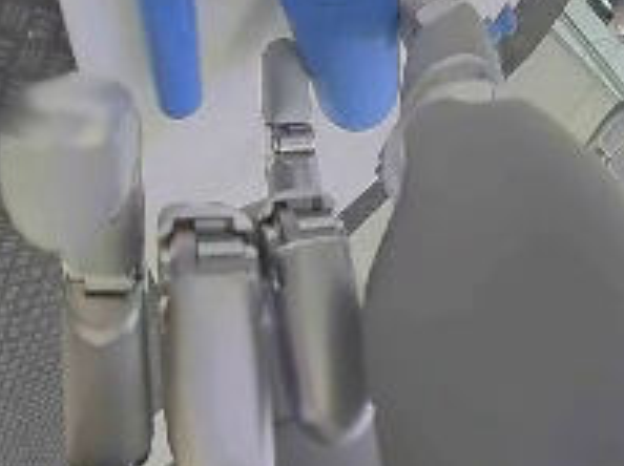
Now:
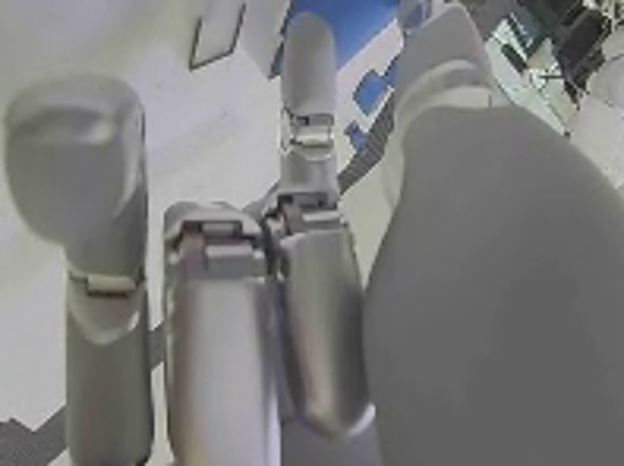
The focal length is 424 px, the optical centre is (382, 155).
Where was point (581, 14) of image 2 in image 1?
out of view
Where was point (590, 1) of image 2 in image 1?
out of view
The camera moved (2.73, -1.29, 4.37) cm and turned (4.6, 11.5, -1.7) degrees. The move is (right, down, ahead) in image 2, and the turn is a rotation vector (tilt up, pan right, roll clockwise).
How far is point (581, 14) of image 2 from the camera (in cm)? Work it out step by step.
In image 1: out of view, so can't triangulate
Estimated depth ≈ 166.5 cm
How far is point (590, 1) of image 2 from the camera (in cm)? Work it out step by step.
In image 1: out of view, so can't triangulate
Estimated depth ≈ 161.0 cm
